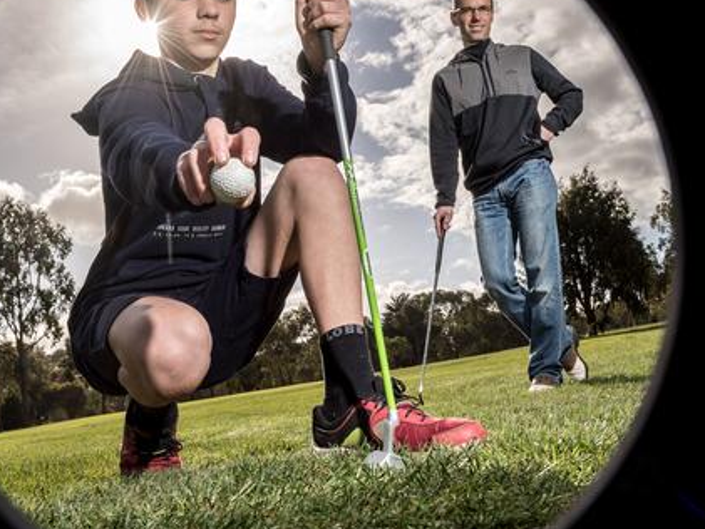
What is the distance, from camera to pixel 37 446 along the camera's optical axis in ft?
21.8

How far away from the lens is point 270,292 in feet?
8.65

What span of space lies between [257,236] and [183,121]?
0.46 meters

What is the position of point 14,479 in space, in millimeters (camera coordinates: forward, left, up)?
(3429, 1523, -968)

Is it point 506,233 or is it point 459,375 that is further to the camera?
point 459,375

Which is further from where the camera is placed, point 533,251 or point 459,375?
point 459,375

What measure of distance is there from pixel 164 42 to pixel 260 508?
70.1 inches

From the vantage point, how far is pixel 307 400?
4391 millimetres

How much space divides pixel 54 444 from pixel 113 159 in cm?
492

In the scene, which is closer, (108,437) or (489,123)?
(489,123)

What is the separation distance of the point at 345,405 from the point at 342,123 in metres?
0.90

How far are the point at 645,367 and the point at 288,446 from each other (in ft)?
9.17

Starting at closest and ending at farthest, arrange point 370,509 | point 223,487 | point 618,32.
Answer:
point 618,32, point 370,509, point 223,487

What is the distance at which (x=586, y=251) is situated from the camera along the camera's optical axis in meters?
15.3

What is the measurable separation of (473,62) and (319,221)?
5.35ft

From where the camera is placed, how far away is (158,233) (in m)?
2.46

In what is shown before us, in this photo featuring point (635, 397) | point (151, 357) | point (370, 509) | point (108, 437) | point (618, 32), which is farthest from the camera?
point (108, 437)

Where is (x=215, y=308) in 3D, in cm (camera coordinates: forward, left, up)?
(257, 46, -15)

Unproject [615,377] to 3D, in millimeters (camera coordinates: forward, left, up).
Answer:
(4224, -1439, -618)

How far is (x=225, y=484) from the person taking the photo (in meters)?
1.82

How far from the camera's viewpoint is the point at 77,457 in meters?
4.28

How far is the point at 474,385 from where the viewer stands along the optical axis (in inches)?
190

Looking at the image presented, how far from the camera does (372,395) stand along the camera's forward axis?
2442mm
